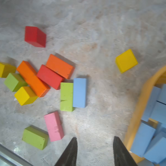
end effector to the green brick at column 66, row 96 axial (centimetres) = 11.5
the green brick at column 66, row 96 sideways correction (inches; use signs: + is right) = -2.6
